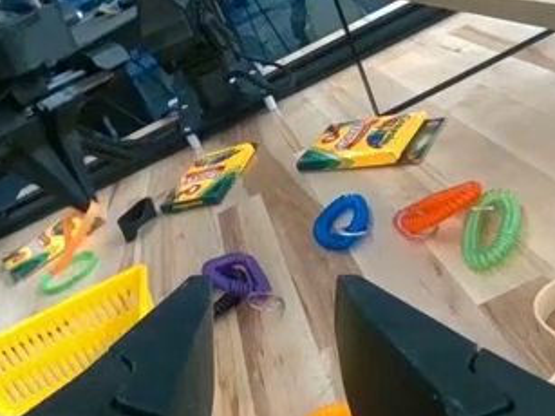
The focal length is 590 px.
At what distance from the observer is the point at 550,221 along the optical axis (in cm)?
34.8

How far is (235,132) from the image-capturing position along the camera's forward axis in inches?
27.78

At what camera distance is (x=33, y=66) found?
0.348m

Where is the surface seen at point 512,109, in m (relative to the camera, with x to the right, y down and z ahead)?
(0.185, -0.078, 0.474)

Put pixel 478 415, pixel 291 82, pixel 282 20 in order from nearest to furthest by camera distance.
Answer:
pixel 478 415
pixel 291 82
pixel 282 20

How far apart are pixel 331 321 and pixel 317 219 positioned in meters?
0.109

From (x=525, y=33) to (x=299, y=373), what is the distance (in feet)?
1.426

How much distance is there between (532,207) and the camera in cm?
36.5

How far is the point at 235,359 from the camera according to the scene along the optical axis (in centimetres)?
35.9

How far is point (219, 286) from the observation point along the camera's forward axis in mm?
403

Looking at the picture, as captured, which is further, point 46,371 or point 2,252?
point 2,252

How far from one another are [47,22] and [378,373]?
13.13 inches

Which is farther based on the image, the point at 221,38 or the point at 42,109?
the point at 221,38

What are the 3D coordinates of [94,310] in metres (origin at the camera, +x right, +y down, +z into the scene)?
(-0.124, 0.069, 0.389)

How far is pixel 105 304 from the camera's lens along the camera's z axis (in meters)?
0.389

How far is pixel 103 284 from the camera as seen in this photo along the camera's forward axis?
1.262 ft

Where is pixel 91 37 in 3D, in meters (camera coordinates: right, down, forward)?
(-0.139, -0.127, 0.424)

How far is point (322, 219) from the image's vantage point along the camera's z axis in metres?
0.440

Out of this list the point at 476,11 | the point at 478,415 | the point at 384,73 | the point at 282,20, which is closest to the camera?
the point at 478,415

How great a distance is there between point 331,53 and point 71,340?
0.520 meters

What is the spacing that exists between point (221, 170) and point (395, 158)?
0.648 feet

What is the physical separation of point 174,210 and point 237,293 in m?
0.212

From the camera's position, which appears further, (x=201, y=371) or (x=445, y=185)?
(x=445, y=185)
